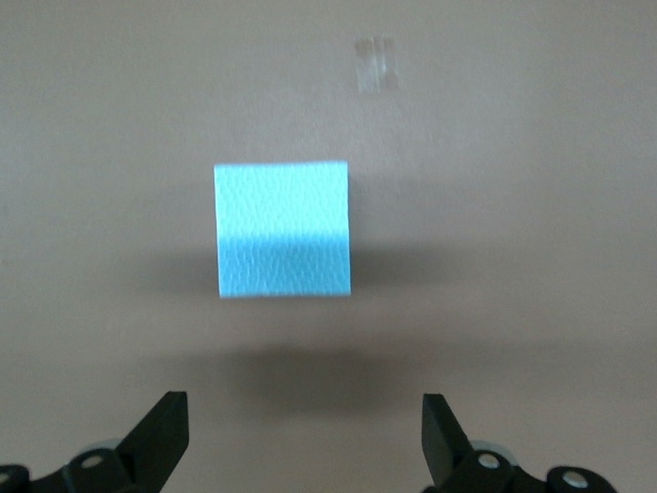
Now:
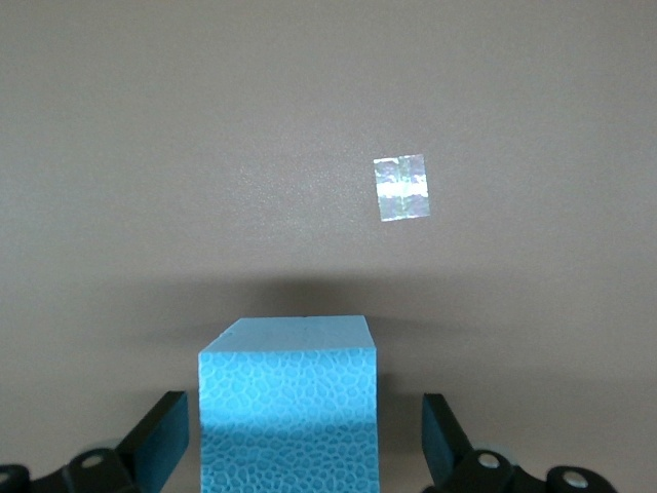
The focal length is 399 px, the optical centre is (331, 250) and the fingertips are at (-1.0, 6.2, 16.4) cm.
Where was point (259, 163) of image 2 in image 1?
[253, 42]
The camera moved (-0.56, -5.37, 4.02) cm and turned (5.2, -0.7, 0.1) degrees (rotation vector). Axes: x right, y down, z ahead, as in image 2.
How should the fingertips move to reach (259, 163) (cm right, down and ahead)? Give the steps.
Same point in image 1: (253, 42)
Lens distortion: small
With the camera's turn undone = (253, 42) rotated by (-5.2, 0.7, -0.1) degrees = (261, 87)
Shift in y = 87 − 163 = -76 px
Pixels from centre = 87 − 250 = -163 px
Depth = (focal length × move down − pixels from centre × move ahead) ÷ shift = (399 × (-5.37) − (-163) × 4.02) ÷ (-76) = (-2142.63 − (-655.26)) ÷ (-76) = -1487.37 ÷ (-76) = 19.6 cm
Right of the camera = (x − centre x) × depth ÷ focal length = (259 − 331) × 19.6 ÷ 399 = -3.5 cm
Down from the camera = (y − centre y) × depth ÷ focal length = (163 − 250) × 19.6 ÷ 399 = -4.3 cm
From the fingertips = (right, down, depth) − fingertips = (-3.5, -4.3, 19.6) − (-1.0, 6.2, 16.4) = (-2.5, -10.5, 3.2) cm
Would the fingertips close on that exact spot? no
